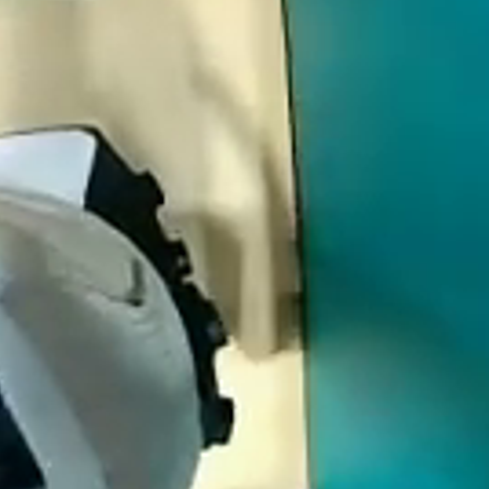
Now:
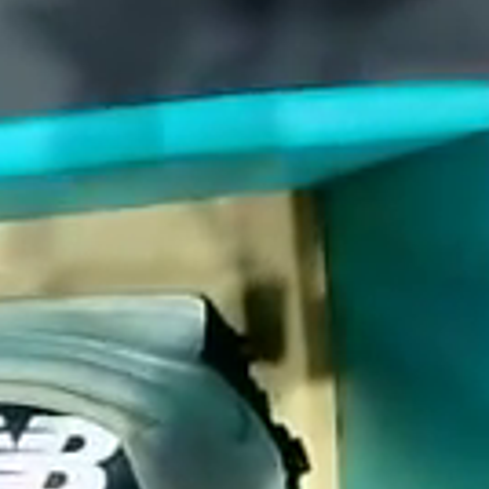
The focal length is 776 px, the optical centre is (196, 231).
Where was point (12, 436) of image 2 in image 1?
out of view
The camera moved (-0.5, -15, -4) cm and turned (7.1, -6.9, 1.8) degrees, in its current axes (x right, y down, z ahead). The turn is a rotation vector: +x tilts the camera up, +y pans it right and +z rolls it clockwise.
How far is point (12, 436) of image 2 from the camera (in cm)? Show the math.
Match in image 1: out of view, so can't triangulate
Depth by eye ≈ 20.1 cm
